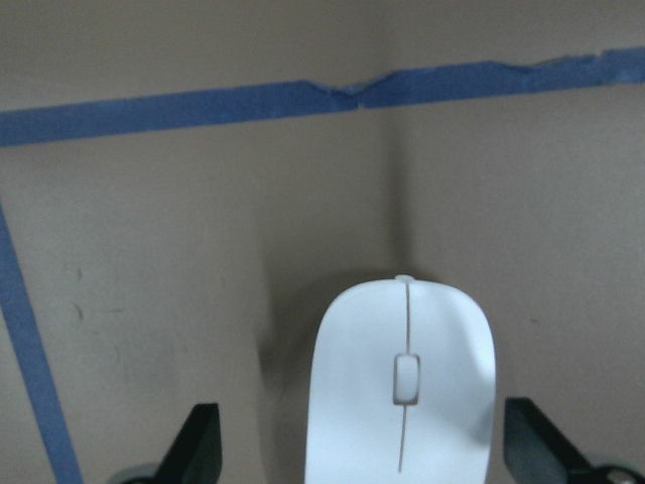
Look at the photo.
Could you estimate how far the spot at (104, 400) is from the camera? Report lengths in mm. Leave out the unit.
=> 165
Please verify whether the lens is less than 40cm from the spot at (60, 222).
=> yes
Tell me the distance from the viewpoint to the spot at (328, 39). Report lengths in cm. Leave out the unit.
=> 13.4
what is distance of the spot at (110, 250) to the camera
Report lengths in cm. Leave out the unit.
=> 15.0
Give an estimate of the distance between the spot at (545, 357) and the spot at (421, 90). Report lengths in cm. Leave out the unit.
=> 10.2
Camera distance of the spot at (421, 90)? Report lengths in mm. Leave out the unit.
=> 139
